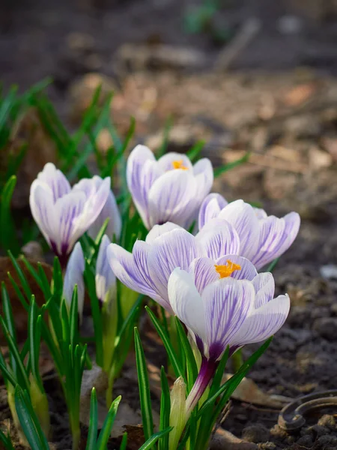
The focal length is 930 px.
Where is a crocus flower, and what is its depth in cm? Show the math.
Location: (224, 310)
Endpoints: (186, 414), (245, 258)
Span in the image = √((245 − 186)² + (414 − 258)²) = 167 px
Real span ≈ 7.0 cm
Distance = focal length × real span / span in the image = 930 × 7.0 / 167 = 39.0 cm
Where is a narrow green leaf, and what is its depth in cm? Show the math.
Location: (144, 387)
Endpoints: (135, 327), (148, 438)
Span in the image = √((148 − 135)² + (438 − 327)²) = 112 px
Real span ≈ 5.0 cm
Distance = focal length × real span / span in the image = 930 × 5.0 / 112 = 41.5 cm
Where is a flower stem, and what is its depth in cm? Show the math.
Location: (200, 384)
Endpoints: (186, 418), (212, 360)
Span in the image = √((212 − 186)² + (418 − 360)²) = 64 px
Real span ≈ 2.8 cm
Distance = focal length × real span / span in the image = 930 × 2.8 / 64 = 40.7 cm
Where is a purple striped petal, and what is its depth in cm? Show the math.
Location: (141, 178)
Endpoints: (141, 145), (147, 229)
Span in the image = √((147 − 141)² + (229 − 145)²) = 84 px
Real span ≈ 4.5 cm
Distance = focal length × real span / span in the image = 930 × 4.5 / 84 = 49.8 cm
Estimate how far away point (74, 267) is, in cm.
47.3
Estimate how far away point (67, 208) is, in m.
0.474
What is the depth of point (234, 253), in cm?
42.1
